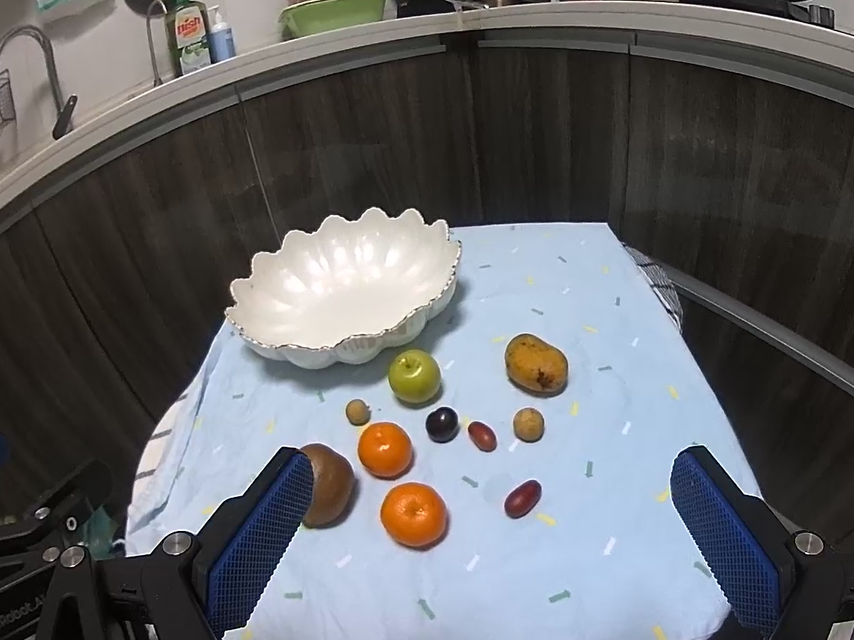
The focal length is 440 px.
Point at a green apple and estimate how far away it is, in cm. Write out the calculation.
Location: (415, 376)
Endpoints: (405, 350), (424, 405)
Apparent size = sqrt((424 - 405)^2 + (405 - 350)^2) = 58 px
Physical size ≈ 5.2 cm
Distance from the camera = focal length * physical size / apparent size = 440 * 5.2 / 58 = 39.4 cm
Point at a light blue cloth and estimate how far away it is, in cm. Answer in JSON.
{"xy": [486, 600], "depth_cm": 24.9}
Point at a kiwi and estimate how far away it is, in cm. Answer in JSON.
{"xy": [330, 483], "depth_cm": 29.1}
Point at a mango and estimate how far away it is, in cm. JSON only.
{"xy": [537, 362], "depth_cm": 38.1}
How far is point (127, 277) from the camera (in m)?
0.533
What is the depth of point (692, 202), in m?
0.533
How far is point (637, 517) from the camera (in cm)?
28.7
